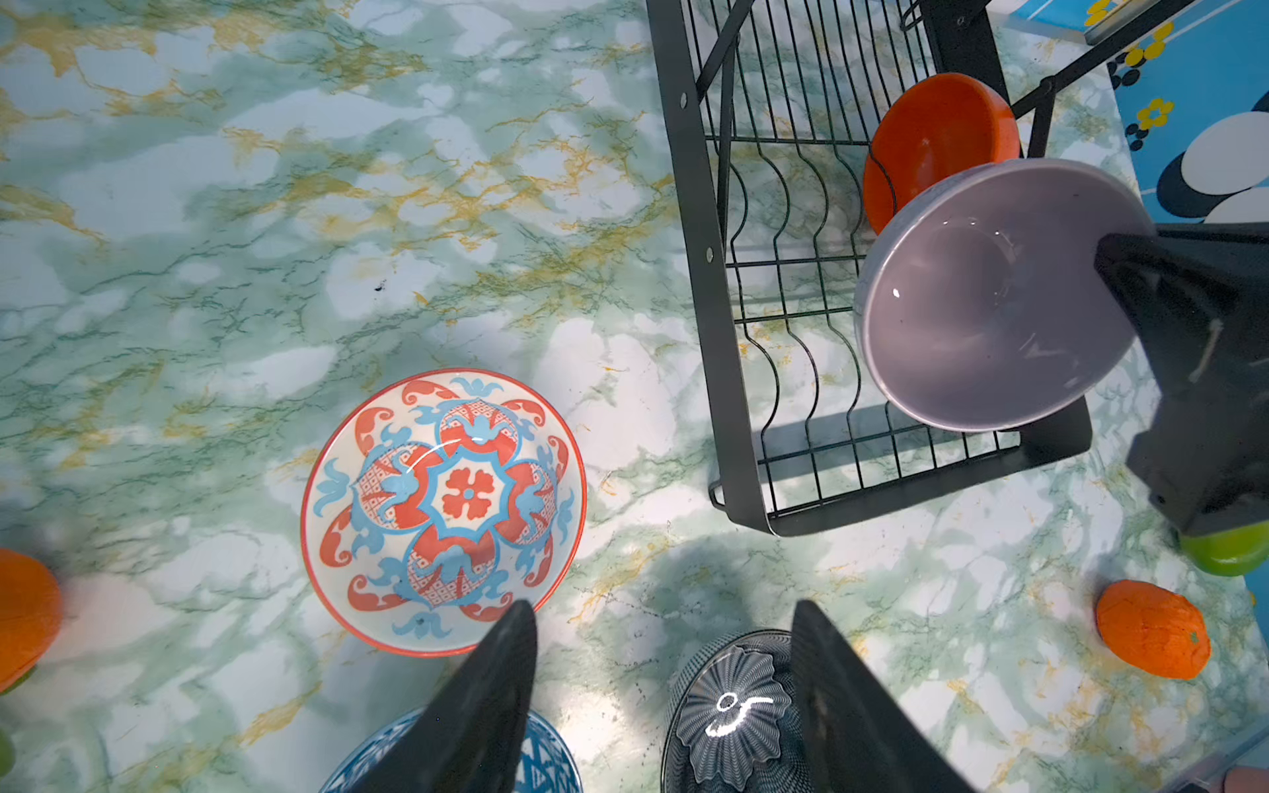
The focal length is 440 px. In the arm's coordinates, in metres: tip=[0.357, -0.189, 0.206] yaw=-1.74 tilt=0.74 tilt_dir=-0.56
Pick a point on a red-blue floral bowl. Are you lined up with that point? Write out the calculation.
Red-blue floral bowl: at (443, 507)
Spot straight below the gripper: (565, 536)
Error right in the image ≈ -0.063 m
Error up in the image ≈ 0.012 m
Image right, in the arm's axes = (cos(yaw), sin(yaw)) = (cos(-1.74), sin(-1.74)) = (-0.168, -0.986)
Image up, in the arm's axes = (-sin(yaw), cos(yaw)) = (0.986, -0.168)
Move = error right · image right + error up · image up = -0.063 · (-0.168, -0.986) + 0.012 · (0.986, -0.168) = (0.022, 0.060) m
Target = tip + move = (0.357, -0.189) + (0.022, 0.060) = (0.379, -0.129) m
Distance to move = √(0.022² + 0.060²) = 0.064 m
Lined up (within 0.02 m)? 0.064 ≥ 0.02, so no
